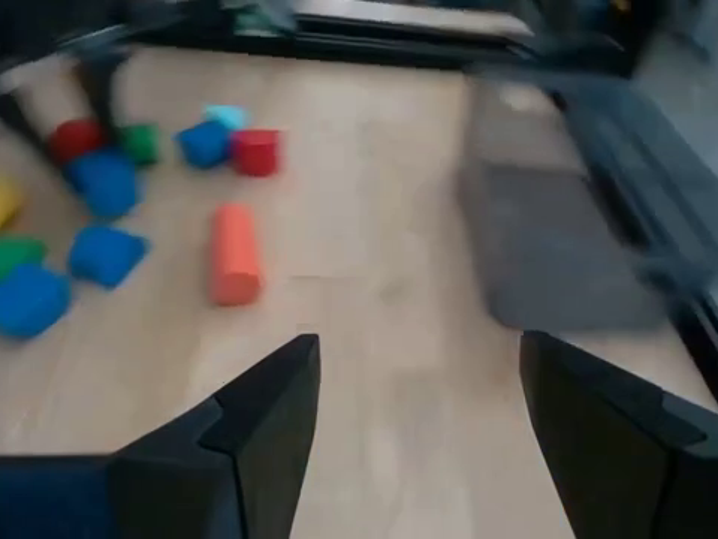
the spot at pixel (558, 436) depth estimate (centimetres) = 8.6
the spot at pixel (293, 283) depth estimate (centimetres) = 30.9
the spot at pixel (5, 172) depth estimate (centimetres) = 35.2
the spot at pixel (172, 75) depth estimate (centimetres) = 47.1
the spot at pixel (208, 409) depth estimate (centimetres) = 7.1
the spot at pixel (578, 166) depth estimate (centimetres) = 43.0
